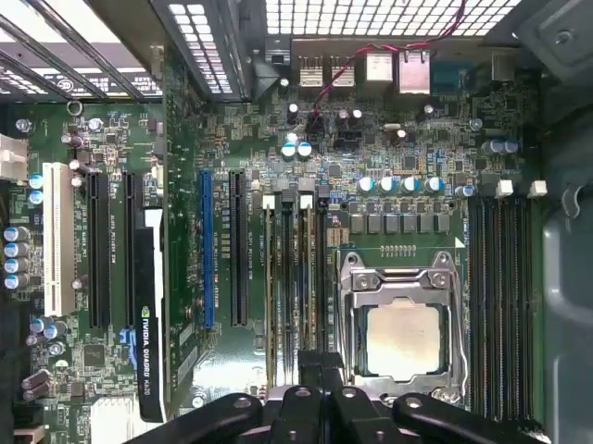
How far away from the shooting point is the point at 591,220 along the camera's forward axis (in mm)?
194

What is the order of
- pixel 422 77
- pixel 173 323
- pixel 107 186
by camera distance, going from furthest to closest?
pixel 107 186 > pixel 422 77 > pixel 173 323

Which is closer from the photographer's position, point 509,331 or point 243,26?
point 243,26

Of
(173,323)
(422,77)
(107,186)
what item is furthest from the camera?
(107,186)

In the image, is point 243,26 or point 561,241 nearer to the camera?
point 243,26

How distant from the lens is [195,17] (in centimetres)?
13.1

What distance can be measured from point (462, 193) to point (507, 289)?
65 mm

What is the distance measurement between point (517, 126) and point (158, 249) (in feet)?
0.723

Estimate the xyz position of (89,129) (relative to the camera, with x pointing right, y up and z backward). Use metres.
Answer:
(-0.122, 0.058, -0.216)

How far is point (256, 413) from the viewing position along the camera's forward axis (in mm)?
101

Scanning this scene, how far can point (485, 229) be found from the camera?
0.729 ft

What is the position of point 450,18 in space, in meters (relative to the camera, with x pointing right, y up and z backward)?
(0.073, 0.098, -0.170)

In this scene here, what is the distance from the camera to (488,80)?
0.670 feet

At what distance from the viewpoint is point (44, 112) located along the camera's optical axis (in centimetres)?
21.5

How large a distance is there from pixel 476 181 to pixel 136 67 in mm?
200

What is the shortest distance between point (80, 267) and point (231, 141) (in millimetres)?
116

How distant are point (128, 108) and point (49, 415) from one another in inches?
7.40

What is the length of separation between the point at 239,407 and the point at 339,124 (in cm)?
16.6

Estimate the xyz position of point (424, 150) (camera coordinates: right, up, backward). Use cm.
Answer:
(7.9, 4.7, -22.3)

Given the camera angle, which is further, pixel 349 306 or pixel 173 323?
pixel 349 306

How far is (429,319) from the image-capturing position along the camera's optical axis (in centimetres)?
21.5

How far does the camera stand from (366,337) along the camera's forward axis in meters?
0.215

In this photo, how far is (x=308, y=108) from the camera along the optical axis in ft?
0.719
